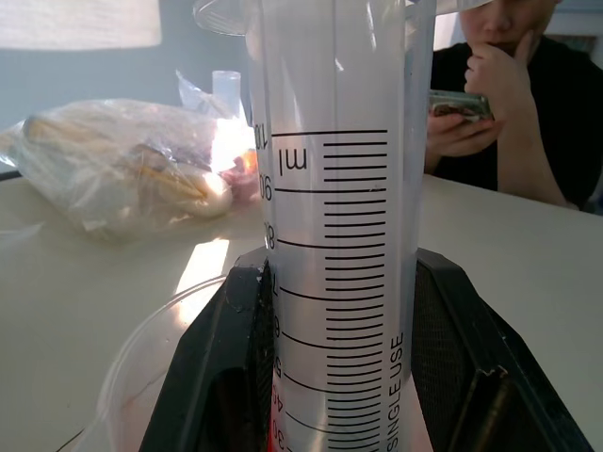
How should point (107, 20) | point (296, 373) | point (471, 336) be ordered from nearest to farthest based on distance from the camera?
point (471, 336), point (296, 373), point (107, 20)

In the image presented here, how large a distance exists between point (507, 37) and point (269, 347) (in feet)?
2.446

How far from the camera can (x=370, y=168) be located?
0.225ft

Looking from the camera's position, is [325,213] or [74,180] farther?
[74,180]

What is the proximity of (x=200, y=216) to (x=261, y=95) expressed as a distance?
35.0 cm

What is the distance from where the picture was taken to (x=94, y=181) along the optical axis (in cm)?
35.3

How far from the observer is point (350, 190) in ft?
0.228

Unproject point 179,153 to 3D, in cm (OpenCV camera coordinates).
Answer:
(-13.7, -8.7, 42.1)

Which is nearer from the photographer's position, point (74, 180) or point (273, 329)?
point (273, 329)

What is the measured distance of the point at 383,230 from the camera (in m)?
0.072

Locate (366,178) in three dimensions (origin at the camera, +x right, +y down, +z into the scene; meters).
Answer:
(0.012, -0.010, 0.069)

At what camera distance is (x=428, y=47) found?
0.070 metres

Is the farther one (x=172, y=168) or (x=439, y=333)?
(x=172, y=168)

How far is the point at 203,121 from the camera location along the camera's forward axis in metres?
0.460

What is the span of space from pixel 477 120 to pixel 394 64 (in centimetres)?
53.5

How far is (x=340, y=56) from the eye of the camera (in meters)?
0.065

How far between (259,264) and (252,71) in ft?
0.133

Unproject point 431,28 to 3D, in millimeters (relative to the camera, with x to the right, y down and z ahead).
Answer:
(25, -38, 70)

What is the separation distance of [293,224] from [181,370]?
0.033m

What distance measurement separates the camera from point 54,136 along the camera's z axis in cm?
43.4

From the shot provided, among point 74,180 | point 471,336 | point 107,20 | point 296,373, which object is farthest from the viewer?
point 107,20

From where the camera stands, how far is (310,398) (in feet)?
0.276

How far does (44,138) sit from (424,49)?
492 mm
